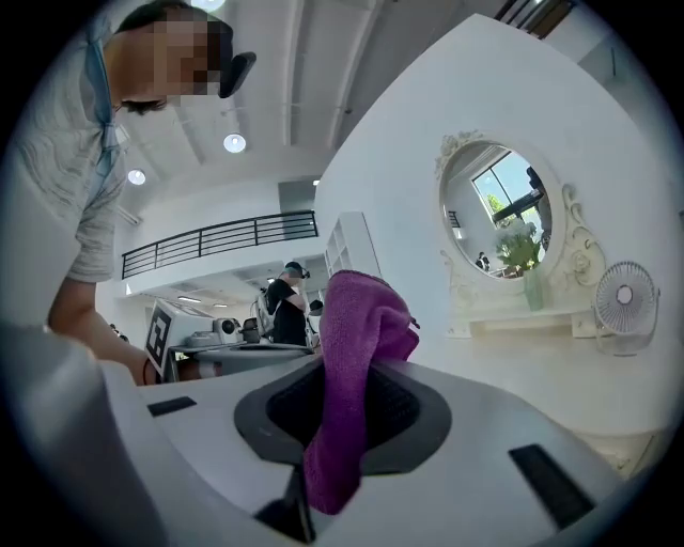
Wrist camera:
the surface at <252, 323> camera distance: 215 centimeters.
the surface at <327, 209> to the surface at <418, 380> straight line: 303 centimeters.
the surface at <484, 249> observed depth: 55 centimeters.
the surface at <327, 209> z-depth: 283 centimeters.
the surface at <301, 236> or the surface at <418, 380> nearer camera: The surface at <418, 380>.
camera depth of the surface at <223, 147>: 321 centimeters.
